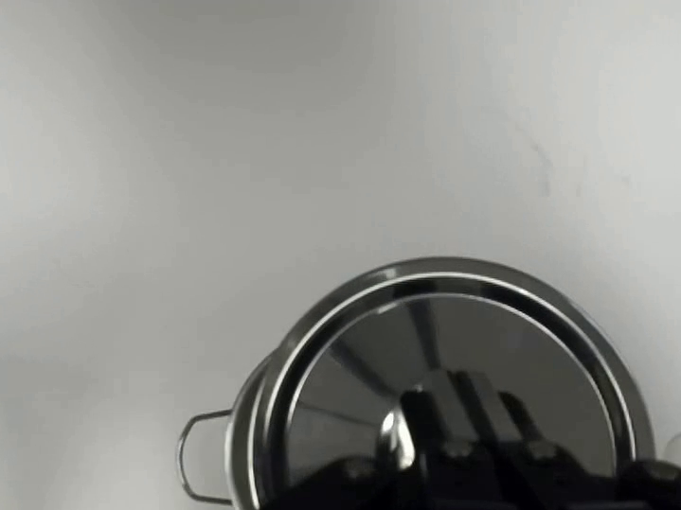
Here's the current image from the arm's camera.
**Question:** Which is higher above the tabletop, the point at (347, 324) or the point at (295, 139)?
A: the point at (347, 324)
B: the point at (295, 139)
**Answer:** A: the point at (347, 324)

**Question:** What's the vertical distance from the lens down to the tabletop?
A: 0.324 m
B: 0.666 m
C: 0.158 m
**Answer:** A: 0.324 m

